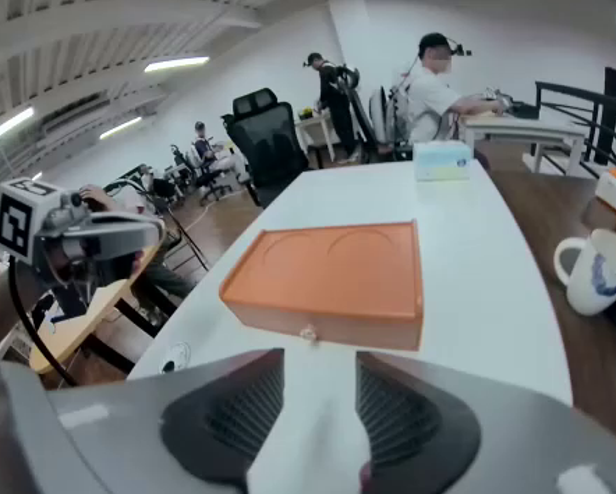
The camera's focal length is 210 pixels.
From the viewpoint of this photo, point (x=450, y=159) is 41.8cm away.
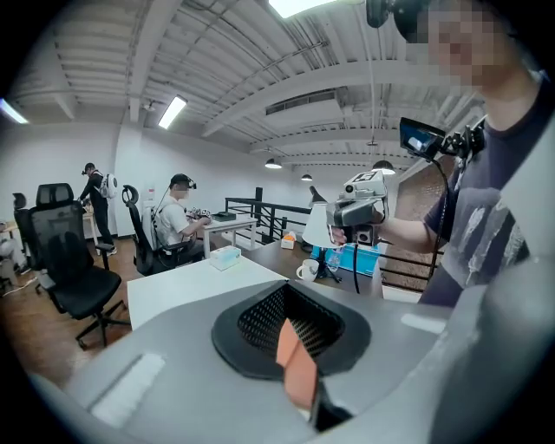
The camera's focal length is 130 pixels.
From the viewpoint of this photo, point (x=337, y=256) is 65.8cm away.
